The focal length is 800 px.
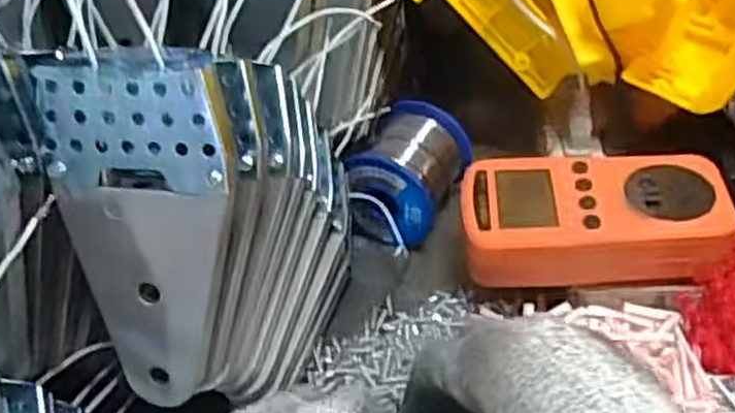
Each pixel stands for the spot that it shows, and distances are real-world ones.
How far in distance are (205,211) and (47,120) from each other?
0.212 feet

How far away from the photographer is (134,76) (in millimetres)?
268

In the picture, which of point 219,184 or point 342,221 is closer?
point 219,184

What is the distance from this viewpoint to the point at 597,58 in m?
0.428

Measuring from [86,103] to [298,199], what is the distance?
0.112 metres

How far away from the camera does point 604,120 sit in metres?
0.479

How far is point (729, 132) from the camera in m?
0.449

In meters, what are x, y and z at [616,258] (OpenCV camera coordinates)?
(0.120, 0.025, 0.386)

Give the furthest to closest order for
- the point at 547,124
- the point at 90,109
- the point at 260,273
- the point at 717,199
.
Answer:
1. the point at 547,124
2. the point at 717,199
3. the point at 260,273
4. the point at 90,109

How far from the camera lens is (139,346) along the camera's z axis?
0.311 m

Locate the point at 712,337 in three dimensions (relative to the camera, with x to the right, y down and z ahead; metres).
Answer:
(0.160, 0.060, 0.373)

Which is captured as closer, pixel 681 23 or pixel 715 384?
pixel 715 384

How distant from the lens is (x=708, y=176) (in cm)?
40.0

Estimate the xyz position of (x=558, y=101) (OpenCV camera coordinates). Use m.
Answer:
(0.116, -0.064, 0.486)

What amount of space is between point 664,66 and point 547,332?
216 mm

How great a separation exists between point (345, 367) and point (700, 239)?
0.591 feet

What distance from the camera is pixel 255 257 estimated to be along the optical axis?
0.329 m

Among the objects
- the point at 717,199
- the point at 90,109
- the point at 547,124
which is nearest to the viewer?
the point at 90,109

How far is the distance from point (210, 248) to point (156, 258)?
2.3 cm

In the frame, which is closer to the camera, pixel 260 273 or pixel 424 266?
pixel 260 273

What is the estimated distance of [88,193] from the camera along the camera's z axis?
287mm

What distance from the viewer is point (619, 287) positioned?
40.3 centimetres

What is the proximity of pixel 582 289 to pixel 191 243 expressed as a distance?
0.701 feet
